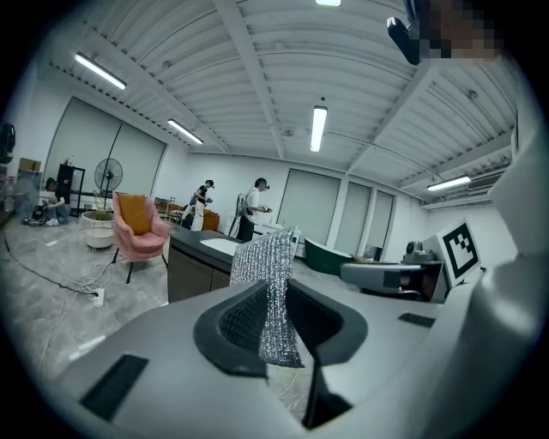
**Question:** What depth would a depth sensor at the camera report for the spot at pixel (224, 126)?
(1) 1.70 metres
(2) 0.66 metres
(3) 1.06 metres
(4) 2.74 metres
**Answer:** 4

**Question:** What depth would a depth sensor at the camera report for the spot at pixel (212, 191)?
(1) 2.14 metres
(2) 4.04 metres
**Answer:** 2

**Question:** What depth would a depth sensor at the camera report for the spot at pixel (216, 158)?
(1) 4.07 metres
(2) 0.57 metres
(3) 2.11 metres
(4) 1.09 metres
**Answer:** 1

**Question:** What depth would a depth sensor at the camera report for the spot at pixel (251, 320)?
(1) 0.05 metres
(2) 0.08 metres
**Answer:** 2

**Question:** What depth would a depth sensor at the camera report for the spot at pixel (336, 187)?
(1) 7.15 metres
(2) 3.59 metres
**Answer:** 2

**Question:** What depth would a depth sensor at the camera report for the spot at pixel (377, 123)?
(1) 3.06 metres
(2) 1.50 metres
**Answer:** 2

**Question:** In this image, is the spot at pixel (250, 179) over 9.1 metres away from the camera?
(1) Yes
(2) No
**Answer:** 2

